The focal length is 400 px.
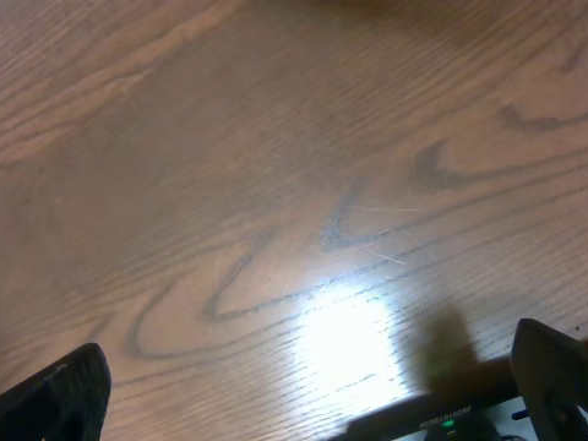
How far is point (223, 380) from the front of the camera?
38.4cm

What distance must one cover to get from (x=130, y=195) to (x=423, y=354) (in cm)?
30.4

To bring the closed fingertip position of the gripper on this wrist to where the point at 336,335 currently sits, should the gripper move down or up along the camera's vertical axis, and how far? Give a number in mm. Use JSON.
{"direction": "down", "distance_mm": 67}

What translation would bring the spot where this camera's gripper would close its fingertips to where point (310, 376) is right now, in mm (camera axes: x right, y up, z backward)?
(15, -109, -270)

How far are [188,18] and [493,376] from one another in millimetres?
403

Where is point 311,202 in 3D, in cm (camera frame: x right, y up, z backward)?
(1.6, 1.5, -34.4)

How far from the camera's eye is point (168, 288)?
1.261 ft

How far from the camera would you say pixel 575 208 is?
302mm

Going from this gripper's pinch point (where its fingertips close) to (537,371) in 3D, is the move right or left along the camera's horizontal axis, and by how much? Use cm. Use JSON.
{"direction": "right", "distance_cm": 4.9}

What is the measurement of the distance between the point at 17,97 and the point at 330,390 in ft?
1.364

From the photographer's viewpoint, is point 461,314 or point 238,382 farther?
point 238,382

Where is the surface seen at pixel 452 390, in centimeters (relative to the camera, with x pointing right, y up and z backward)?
(13.6, -14.5, -33.8)

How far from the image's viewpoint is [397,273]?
0.336m

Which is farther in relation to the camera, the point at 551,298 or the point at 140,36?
the point at 140,36

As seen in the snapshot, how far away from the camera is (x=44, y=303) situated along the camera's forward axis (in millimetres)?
417

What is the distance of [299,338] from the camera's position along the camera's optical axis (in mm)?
362

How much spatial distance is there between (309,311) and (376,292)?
0.063 m

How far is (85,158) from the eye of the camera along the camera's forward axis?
38.6cm

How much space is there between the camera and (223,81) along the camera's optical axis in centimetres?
34.8

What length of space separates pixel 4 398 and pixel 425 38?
33.6cm

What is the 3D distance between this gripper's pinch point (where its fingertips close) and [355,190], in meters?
0.253

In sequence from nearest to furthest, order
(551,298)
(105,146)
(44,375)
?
(44,375) → (551,298) → (105,146)

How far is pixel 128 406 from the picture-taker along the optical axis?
0.412 meters

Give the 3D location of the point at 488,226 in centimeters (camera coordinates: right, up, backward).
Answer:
(15.6, -0.4, -31.6)

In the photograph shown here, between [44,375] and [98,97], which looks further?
[98,97]

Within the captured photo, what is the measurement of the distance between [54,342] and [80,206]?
15.2cm

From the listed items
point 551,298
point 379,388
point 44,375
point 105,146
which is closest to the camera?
point 44,375
